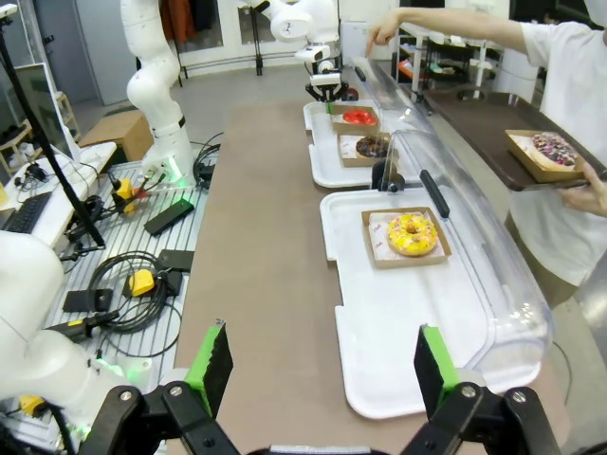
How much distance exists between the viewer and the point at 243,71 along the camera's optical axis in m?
4.033

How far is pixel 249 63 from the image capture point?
4002 mm

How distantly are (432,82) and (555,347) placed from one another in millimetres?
2563

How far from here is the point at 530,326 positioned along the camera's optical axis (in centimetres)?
31.4

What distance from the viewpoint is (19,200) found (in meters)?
1.002

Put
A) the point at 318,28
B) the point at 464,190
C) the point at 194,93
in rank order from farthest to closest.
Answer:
1. the point at 194,93
2. the point at 318,28
3. the point at 464,190

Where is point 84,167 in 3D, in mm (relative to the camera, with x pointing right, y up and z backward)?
(-809, 256, -1072)

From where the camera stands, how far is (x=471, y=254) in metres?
0.362

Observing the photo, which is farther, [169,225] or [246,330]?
[169,225]

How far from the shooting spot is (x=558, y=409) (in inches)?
14.67

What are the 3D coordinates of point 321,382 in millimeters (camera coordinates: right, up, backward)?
(24, -207, -460)

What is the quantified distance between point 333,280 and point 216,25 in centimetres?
422.6

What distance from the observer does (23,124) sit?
7.256ft

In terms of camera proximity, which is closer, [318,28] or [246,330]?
[246,330]

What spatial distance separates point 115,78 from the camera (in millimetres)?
3757

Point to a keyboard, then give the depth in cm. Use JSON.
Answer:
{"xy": [28, 209], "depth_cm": 91.7}

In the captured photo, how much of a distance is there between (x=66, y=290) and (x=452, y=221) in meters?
0.919

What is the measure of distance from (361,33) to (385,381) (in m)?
4.122
